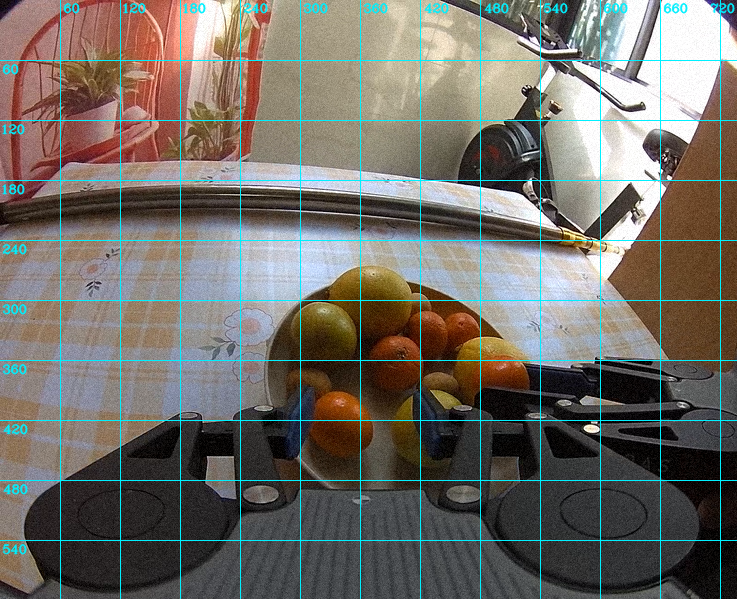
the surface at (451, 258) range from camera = 0.40 m
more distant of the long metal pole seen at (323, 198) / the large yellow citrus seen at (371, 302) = The long metal pole
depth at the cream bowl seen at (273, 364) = 0.21 m
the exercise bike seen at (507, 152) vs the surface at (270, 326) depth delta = 0.89 m
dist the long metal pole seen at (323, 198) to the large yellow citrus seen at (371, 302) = 0.20 m
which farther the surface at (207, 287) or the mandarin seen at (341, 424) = The surface at (207, 287)
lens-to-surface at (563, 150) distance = 1.17 m
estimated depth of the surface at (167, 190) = 0.33 m
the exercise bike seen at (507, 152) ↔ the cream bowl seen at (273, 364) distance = 1.31 m
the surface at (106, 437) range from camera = 0.17 m
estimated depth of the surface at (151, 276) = 0.27 m
